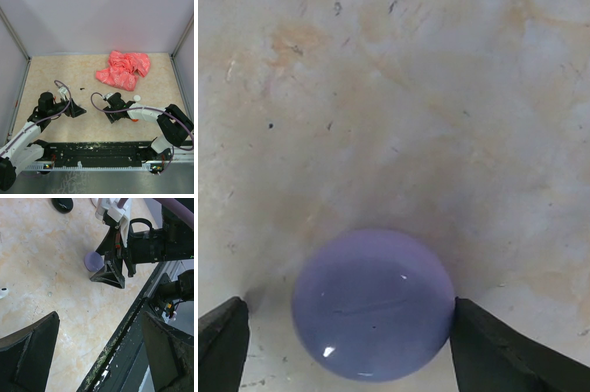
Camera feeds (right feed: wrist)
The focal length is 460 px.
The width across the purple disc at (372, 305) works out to 4.7 centimeters.
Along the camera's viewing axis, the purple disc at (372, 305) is 12.9 centimeters out.
